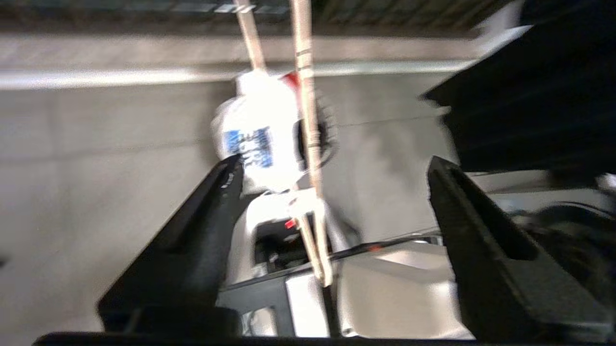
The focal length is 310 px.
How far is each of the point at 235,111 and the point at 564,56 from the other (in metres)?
0.874

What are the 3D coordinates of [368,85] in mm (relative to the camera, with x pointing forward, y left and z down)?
(1631, -319, -471)

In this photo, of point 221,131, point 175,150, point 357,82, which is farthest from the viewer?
point 357,82

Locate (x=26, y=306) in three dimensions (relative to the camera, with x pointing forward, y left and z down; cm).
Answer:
(114.3, 101.9, 47.8)

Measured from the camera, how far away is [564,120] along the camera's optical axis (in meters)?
0.715

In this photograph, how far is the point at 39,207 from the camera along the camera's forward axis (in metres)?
1.168

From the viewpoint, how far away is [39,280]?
1.158 meters

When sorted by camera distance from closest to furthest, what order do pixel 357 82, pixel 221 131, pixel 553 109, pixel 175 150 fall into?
1. pixel 553 109
2. pixel 221 131
3. pixel 175 150
4. pixel 357 82

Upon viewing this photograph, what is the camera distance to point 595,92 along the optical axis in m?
0.656

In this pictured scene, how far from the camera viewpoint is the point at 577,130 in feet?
2.296

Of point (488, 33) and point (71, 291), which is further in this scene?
point (488, 33)

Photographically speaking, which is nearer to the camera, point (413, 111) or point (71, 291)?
point (71, 291)

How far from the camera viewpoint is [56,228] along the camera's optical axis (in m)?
1.182

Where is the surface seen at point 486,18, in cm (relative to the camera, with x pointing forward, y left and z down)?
(139.0, -79.7, -70.3)

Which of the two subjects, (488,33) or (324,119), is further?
(488,33)

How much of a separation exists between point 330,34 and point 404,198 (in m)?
0.899

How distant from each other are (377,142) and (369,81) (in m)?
0.320

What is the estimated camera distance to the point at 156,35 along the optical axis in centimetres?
105.5

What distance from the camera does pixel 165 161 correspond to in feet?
4.326

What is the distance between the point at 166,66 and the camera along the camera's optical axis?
3.587 ft

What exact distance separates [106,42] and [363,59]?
954 mm

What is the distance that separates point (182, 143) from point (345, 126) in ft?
2.515

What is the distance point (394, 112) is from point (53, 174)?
5.066 feet
